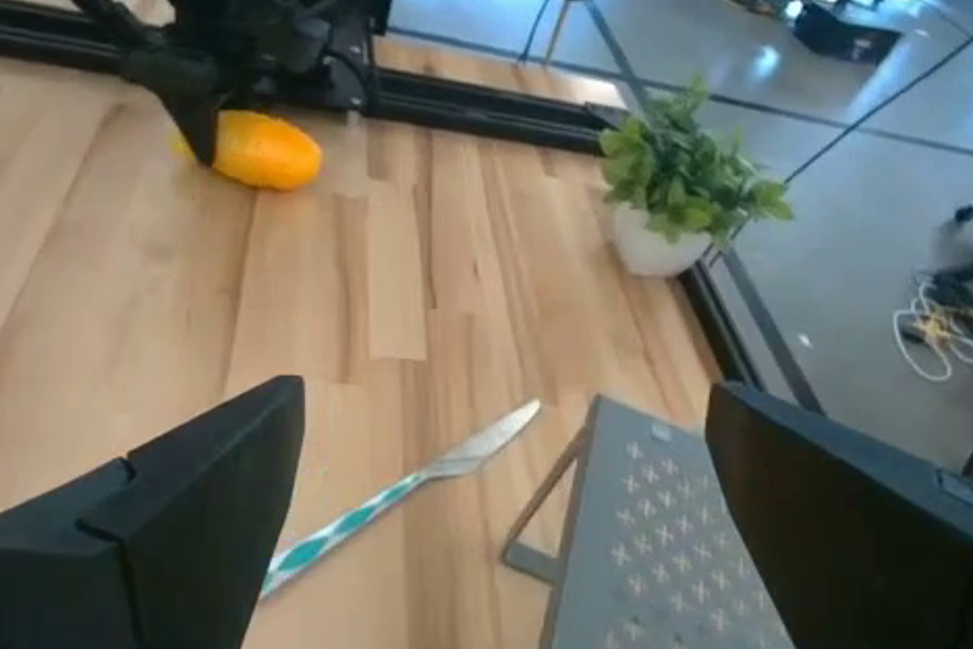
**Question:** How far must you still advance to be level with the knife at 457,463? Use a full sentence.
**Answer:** The fingertips would draw level with the knife at 457,463 after a forward move of 26.8 cm.

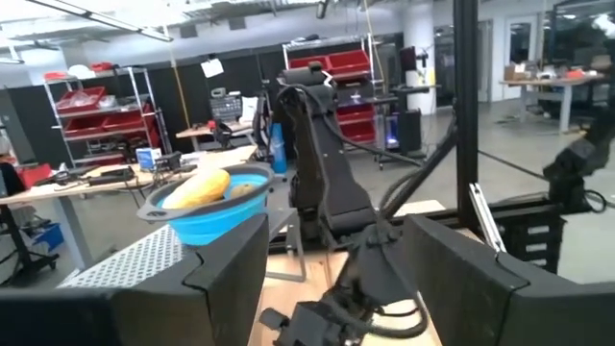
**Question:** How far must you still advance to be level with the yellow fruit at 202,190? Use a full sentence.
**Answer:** The fingertips would draw level with the yellow fruit at 202,190 after a forward move of 33.5 cm.

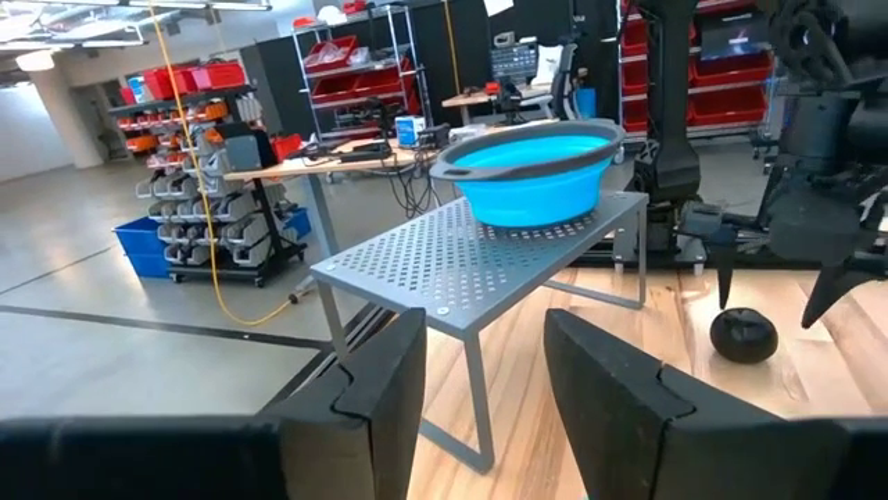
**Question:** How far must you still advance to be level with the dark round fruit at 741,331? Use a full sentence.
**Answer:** The fingertips would draw level with the dark round fruit at 741,331 after a forward move of 30.1 cm.

